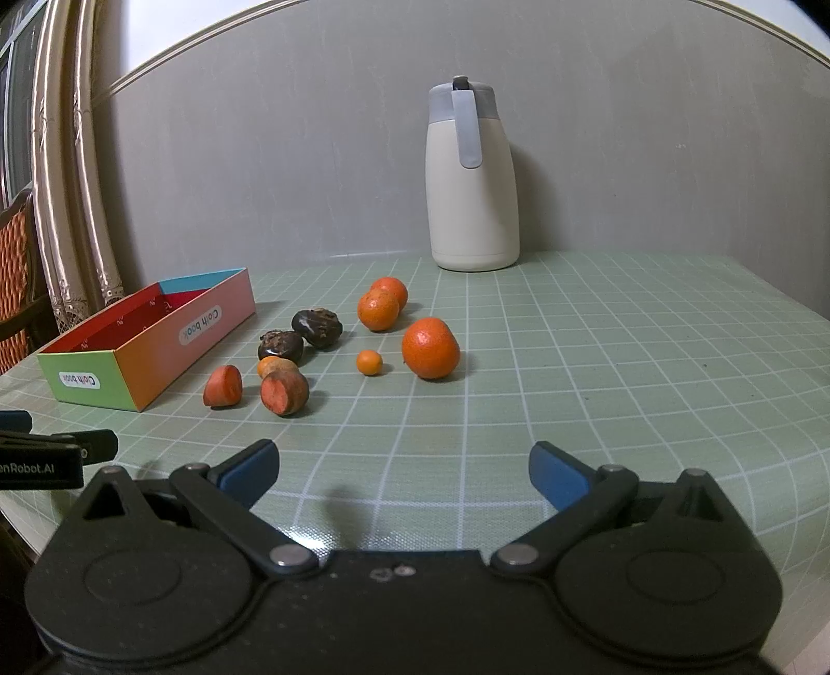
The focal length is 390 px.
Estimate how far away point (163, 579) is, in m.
0.043
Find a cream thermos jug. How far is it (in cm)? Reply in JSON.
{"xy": [471, 181], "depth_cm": 47.1}
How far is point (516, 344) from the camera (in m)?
0.321
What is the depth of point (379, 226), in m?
0.665
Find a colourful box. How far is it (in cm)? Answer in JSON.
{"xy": [122, 357], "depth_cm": 26.0}
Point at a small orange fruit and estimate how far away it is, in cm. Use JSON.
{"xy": [430, 350], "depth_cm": 26.4}
